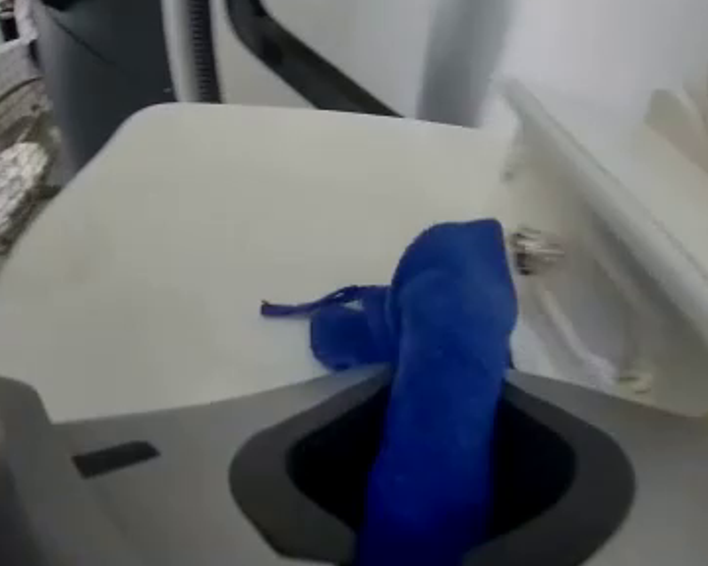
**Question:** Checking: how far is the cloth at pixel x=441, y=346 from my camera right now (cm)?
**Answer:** 8.5

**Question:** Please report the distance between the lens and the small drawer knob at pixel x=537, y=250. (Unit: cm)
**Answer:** 11.4

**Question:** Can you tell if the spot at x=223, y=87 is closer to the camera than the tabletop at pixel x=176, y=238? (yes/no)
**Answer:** No.

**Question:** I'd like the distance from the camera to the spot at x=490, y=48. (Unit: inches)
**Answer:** 14.1

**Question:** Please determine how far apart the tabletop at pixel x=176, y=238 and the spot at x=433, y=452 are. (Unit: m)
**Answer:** 0.170

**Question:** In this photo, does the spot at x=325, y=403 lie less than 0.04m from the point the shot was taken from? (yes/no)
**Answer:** No.

